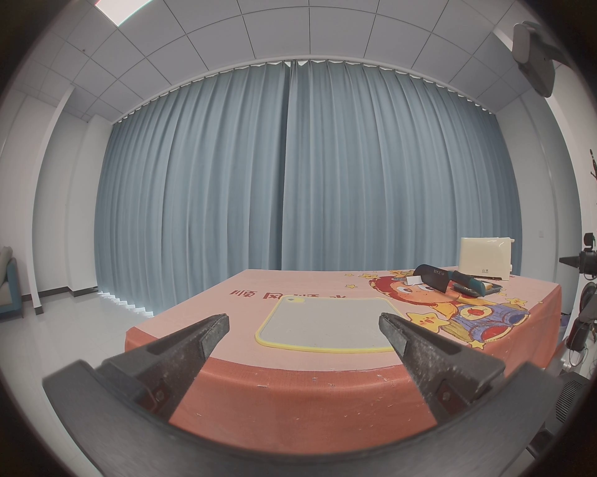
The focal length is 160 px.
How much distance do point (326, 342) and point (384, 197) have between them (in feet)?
4.063

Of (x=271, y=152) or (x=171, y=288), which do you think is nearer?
(x=271, y=152)

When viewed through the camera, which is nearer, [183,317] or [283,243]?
[183,317]

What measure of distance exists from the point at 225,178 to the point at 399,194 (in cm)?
144.3

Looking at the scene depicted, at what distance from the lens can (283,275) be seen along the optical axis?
2.042 ft

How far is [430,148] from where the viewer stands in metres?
1.126

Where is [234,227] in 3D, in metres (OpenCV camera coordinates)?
(-0.517, -0.088, 1.253)

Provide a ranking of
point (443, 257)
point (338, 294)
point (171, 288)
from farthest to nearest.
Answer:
1. point (171, 288)
2. point (443, 257)
3. point (338, 294)

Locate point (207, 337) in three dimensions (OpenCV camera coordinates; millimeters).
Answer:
(-49, 54, 72)

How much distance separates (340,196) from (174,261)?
62.45 inches

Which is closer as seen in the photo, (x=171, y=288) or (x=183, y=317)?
(x=183, y=317)

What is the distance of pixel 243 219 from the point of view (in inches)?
48.62

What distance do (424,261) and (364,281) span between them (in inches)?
41.21

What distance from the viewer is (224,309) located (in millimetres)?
300

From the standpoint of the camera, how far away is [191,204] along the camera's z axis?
127.6cm

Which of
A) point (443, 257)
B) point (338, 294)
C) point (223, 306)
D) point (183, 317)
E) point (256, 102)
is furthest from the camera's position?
point (256, 102)

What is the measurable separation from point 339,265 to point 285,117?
52.48 inches

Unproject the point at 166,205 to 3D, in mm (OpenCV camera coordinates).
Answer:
(-1284, -315, 1290)

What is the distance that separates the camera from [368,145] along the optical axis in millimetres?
1184

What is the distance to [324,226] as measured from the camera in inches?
48.45

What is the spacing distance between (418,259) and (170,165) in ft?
8.161

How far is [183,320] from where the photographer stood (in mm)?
232

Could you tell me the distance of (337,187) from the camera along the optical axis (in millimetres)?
1178
